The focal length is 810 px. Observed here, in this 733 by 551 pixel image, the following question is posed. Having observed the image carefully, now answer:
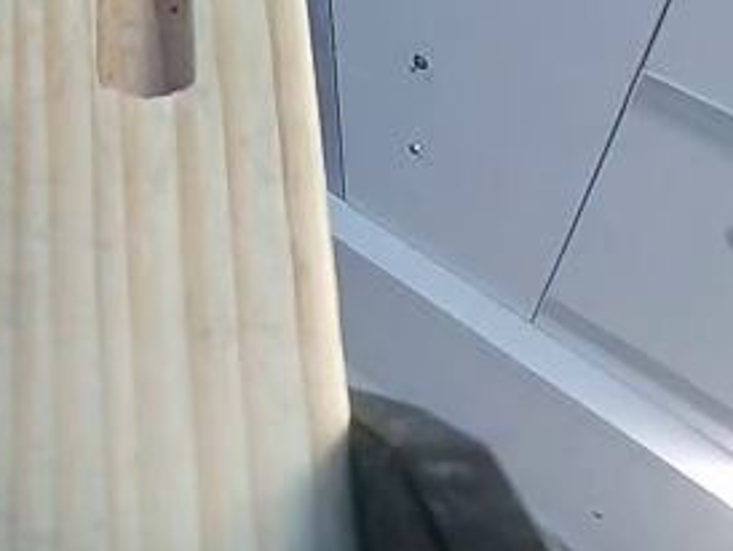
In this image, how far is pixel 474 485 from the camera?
0.234ft

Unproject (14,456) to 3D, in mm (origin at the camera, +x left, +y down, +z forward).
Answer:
(34, 18, 73)

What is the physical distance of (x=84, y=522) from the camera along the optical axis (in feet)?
0.238

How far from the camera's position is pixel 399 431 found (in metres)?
0.078

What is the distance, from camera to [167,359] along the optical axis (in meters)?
0.081

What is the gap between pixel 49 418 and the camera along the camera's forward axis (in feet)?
0.249

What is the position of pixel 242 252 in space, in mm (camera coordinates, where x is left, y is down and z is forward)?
(13, -2, 86)

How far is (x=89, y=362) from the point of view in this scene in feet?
0.259

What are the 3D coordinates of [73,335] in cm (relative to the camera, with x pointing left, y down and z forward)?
(3.0, 0.6, 8.0)

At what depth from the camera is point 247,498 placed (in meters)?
0.076

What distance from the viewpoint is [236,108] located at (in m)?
0.093

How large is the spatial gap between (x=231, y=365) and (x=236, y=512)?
0.015 metres

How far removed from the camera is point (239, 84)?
9.5cm
